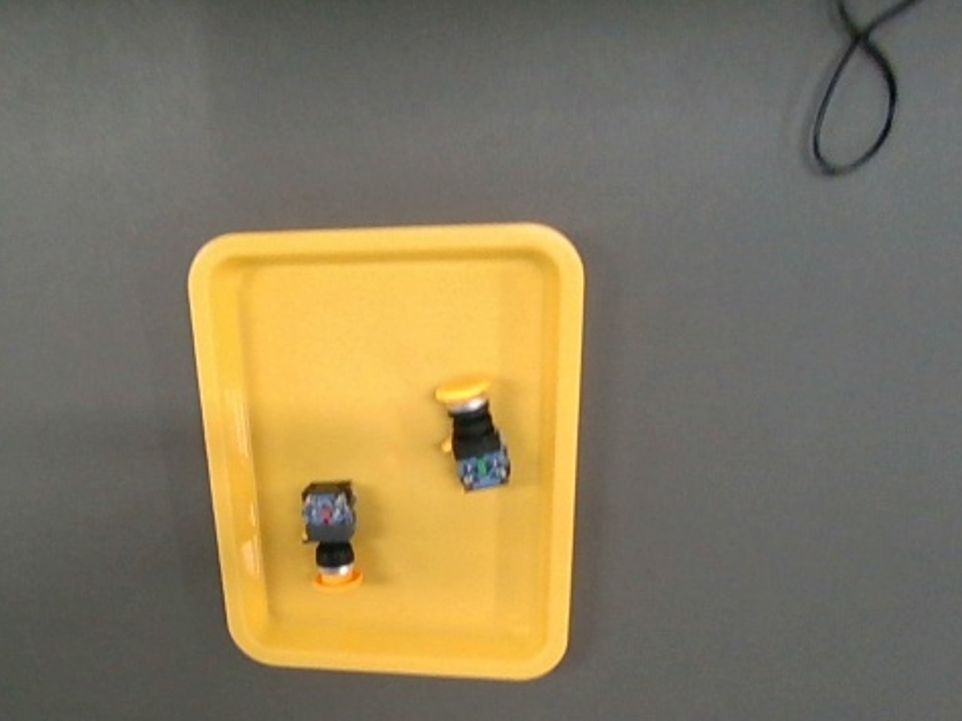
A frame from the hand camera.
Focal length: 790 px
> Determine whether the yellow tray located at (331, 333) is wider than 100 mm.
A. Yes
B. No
A
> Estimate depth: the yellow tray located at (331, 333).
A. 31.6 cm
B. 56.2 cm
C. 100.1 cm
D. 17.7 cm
B
